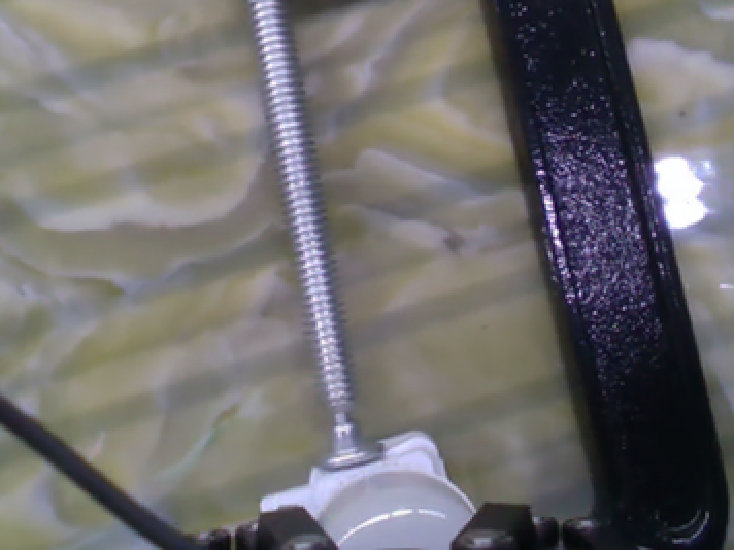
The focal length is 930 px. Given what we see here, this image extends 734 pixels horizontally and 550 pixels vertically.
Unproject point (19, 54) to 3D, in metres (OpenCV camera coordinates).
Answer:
(-0.123, -0.078, 0.336)

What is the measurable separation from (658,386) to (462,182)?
0.323 feet

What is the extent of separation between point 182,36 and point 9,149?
73 mm

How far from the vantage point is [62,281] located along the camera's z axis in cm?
33.3

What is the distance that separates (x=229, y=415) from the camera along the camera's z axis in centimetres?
33.0

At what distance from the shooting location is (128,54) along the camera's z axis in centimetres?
33.6

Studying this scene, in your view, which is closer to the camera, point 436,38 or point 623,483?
point 623,483

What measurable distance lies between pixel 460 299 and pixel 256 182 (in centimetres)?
8.4

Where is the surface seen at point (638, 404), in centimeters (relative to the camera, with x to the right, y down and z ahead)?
(9.3, 4.4, 31.5)

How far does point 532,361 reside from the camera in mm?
330

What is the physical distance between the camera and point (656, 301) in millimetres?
317

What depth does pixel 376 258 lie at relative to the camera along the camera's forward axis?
33.2 cm

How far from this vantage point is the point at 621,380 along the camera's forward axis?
31.5cm

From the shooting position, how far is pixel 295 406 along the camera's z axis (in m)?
0.330

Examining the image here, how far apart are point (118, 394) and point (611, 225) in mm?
181

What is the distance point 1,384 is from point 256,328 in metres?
0.090

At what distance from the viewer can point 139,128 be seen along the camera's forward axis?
0.335 meters

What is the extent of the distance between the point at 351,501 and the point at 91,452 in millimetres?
142

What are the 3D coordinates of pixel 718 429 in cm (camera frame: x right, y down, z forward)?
(12.5, 5.5, 32.8)
